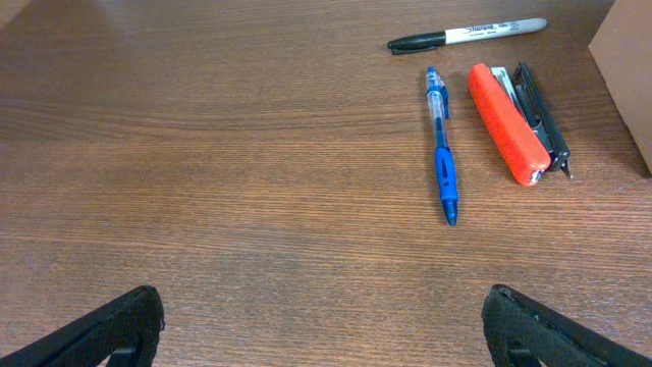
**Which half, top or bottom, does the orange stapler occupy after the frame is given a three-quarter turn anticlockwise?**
bottom

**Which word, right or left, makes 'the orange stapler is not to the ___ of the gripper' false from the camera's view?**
right

